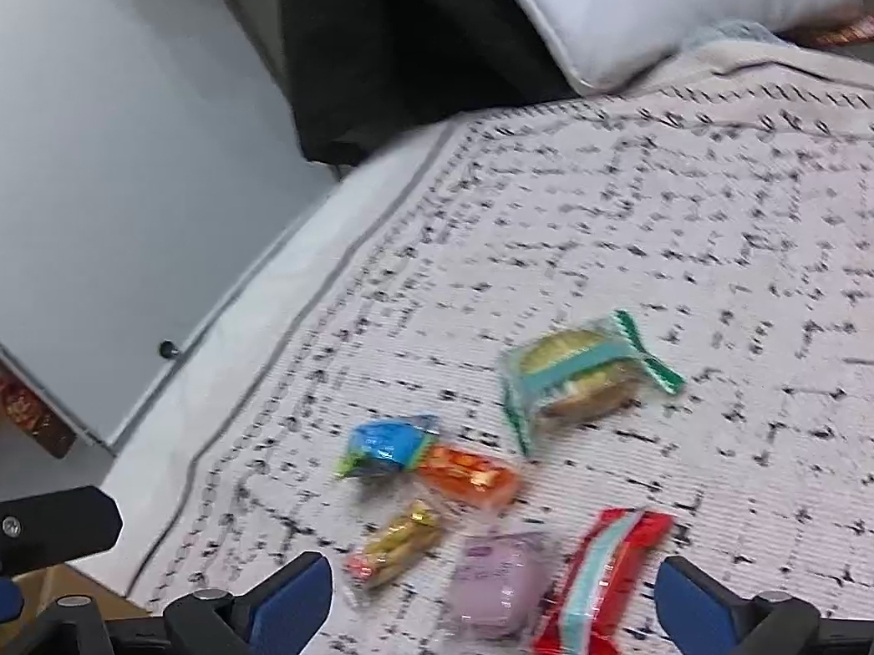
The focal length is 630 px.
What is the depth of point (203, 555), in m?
0.336
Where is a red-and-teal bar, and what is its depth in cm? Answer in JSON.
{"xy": [600, 585], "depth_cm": 20.6}
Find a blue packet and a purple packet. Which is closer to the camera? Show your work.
Blue packet: pixel (387, 443), depth ≈ 28.4 cm
Purple packet: pixel (500, 585), depth ≈ 22.5 cm
Depths: 22.5 < 28.4
Closer: purple packet
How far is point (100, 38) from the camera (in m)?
0.962
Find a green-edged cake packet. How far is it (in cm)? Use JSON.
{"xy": [575, 372], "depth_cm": 26.9}
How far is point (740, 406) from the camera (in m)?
0.245
